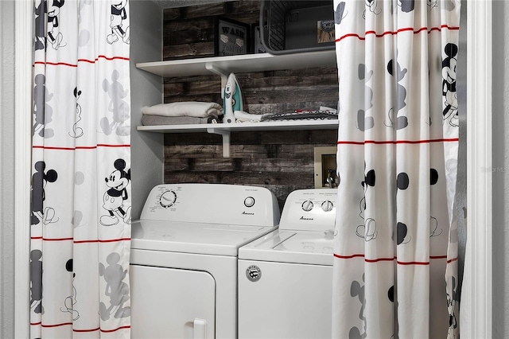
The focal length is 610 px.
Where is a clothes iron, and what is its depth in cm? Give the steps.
Location: (231, 99)
Edge pixels: (230, 122), (233, 74)
Size in pixels = √((233 - 230)² + (122 - 74)²) = 48 px
Physical size ≈ 25.8 cm
Distance from the camera = focal length · physical size / size in pixels = 610 · 25.8 / 48 = 327.9 cm
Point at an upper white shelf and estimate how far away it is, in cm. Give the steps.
Location: (239, 64)
Edge pixels: (139, 68), (335, 57)
Size in pixels = √((335 - 139)² + (68 - 57)²) = 196 px
Physical size ≈ 102.2 cm
Distance from the camera = focal length · physical size / size in pixels = 610 · 102.2 / 196 = 318.1 cm
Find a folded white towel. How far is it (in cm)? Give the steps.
Location: (184, 109)
Edge pixels: (141, 110), (222, 109)
Size in pixels = √((222 - 141)² + (110 - 109)²) = 81 px
Physical size ≈ 42.6 cm
Distance from the camera = focal length · physical size / size in pixels = 610 · 42.6 / 81 = 320.8 cm
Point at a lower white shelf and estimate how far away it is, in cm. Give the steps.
Location: (241, 127)
Edge pixels: (137, 129), (336, 124)
Size in pixels = √((336 - 137)² + (129 - 124)²) = 199 px
Physical size ≈ 102.6 cm
Distance from the camera = focal length · physical size / size in pixels = 610 · 102.6 / 199 = 314.5 cm
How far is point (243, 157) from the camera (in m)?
3.45
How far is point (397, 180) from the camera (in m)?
2.33
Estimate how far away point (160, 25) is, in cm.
358.3
